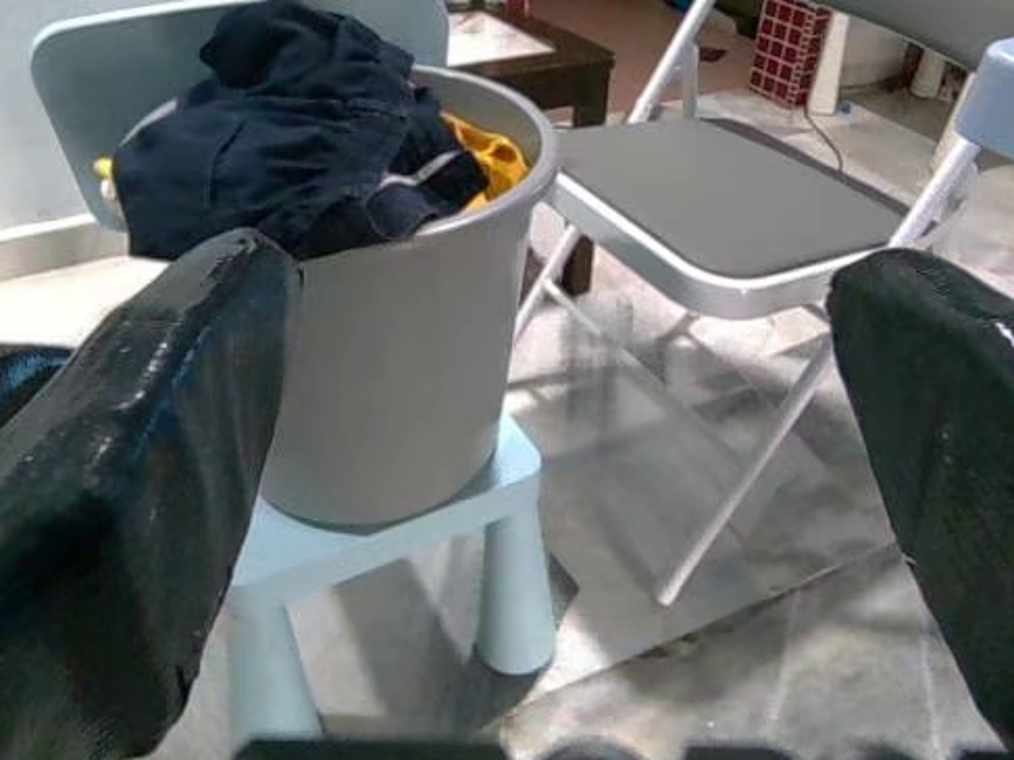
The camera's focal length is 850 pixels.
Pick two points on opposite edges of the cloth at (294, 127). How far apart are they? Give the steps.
Physical size: about 23.6 cm
Opposite edges: (112, 167), (434, 97)
Size in the image = sqrt((434 - 112)^2 + (167 - 97)^2) = 330 px
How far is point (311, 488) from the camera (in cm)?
68.3
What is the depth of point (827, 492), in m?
1.14
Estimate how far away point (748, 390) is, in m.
1.31
